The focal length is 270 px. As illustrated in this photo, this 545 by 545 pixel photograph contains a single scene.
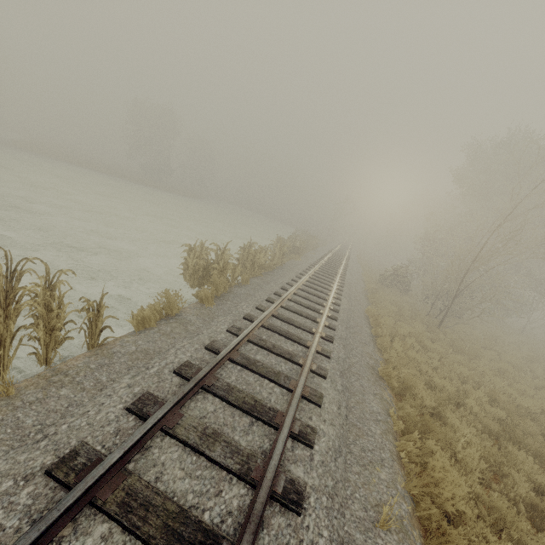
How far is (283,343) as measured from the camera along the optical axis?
6789mm

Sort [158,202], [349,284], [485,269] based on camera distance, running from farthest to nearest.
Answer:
[158,202]
[485,269]
[349,284]

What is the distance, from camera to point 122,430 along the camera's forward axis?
10.9ft

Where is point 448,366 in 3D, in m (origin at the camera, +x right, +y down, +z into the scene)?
(6.68, 3.57, 10.35)

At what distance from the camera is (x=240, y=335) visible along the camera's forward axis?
19.6ft

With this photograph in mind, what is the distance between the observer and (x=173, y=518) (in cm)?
262

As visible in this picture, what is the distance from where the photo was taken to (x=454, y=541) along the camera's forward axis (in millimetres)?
3527

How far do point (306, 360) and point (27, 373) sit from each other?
5082 millimetres

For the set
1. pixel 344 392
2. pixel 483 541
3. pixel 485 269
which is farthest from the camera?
pixel 485 269

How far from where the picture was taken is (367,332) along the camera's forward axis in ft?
33.9

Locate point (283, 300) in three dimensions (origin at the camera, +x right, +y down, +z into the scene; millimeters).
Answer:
(408, 982, 9664)

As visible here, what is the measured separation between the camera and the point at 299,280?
1322 cm

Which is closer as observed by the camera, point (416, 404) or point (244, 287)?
point (416, 404)

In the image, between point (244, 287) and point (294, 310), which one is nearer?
point (294, 310)

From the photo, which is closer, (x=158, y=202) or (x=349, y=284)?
(x=349, y=284)

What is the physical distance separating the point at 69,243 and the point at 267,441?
1100 centimetres

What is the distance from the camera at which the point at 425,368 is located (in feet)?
29.1

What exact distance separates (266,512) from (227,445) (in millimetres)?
841

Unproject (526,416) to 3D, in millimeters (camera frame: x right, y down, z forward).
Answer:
(8060, 4577, 8641)

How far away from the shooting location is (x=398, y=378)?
24.8 ft
